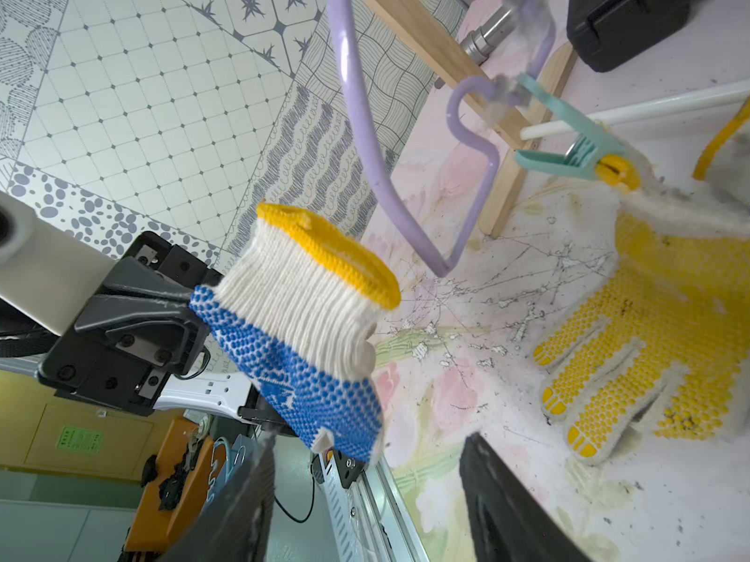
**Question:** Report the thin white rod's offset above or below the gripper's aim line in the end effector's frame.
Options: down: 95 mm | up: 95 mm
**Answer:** up: 95 mm

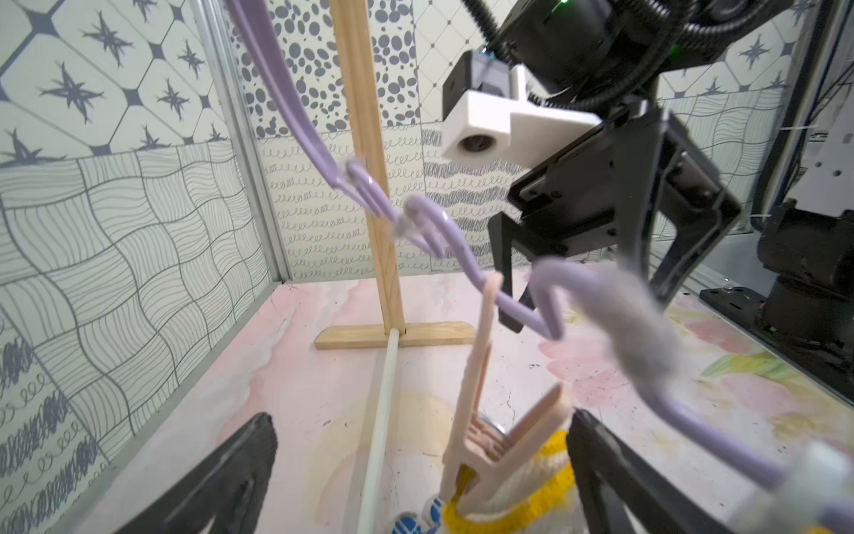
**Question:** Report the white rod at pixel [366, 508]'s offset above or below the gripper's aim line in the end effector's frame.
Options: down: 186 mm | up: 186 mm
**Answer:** down: 186 mm

